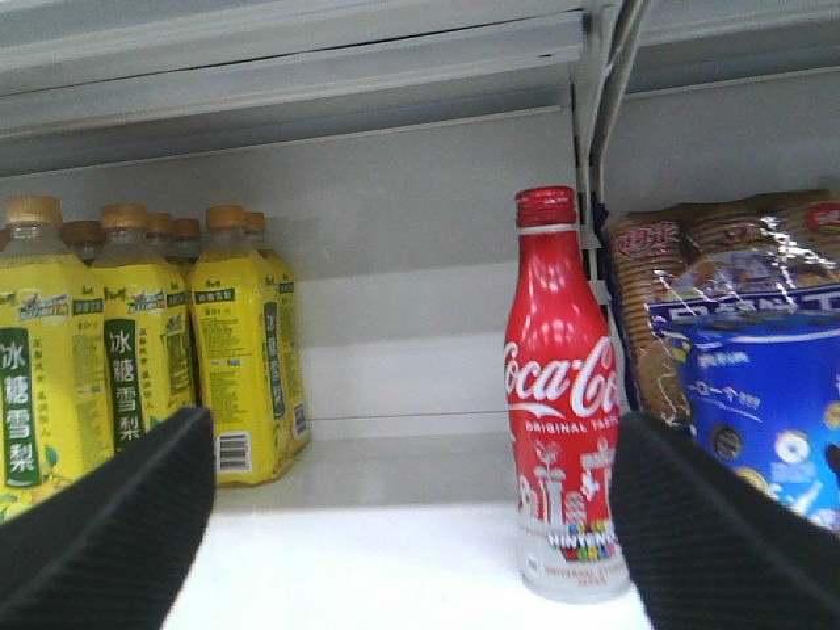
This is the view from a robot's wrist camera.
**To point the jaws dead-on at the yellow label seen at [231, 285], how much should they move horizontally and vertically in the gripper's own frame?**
Shift 138 mm left and 97 mm down.

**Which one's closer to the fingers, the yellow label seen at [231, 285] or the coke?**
The coke is the nearer one.

